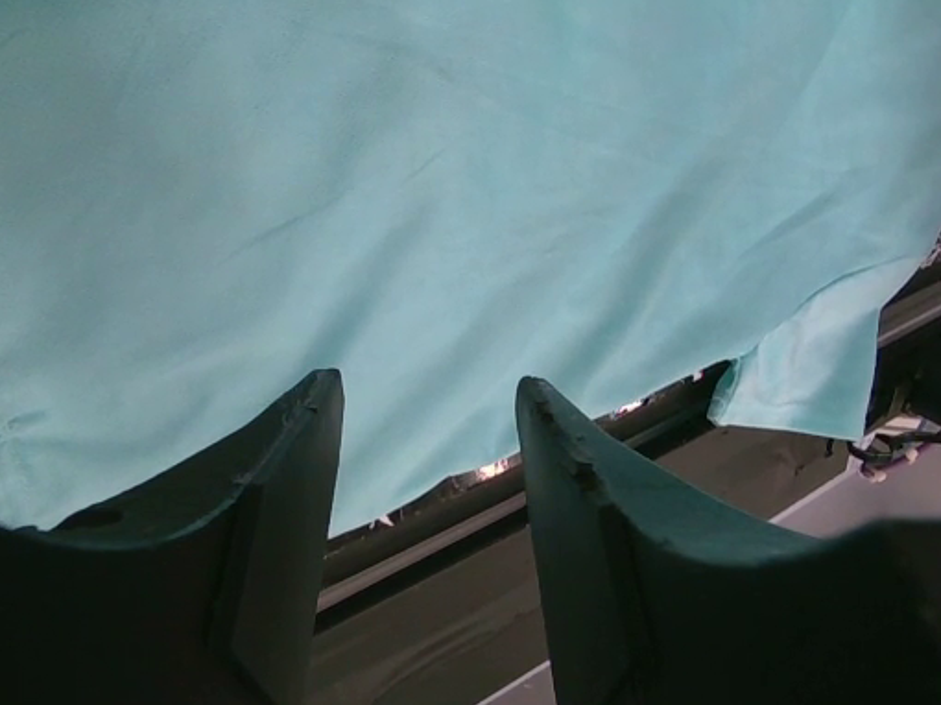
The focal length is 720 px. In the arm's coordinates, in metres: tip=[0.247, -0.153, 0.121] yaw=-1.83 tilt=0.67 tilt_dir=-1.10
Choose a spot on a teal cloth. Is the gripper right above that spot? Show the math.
Teal cloth: at (441, 122)
Going straight down, the gripper lands at: (259, 228)
Gap right in the image ~ 0.068 m
Gap up in the image ~ 0.028 m
Image right, in the arm's axes = (cos(yaw), sin(yaw)) = (cos(-1.83), sin(-1.83)) = (-0.256, -0.967)
Image up, in the arm's axes = (-sin(yaw), cos(yaw)) = (0.967, -0.256)
Move = gap right * image right + gap up * image up = 0.068 * (-0.256, -0.967) + 0.028 * (0.967, -0.256) = (0.010, -0.073) m
New position = tip + move = (0.247, -0.153) + (0.010, -0.073) = (0.257, -0.226) m
Length of the move = sqrt(0.010**2 + (-0.073)**2) = 0.074 m
Lined up (within 0.02 m)? 0.074 >= 0.02, so no
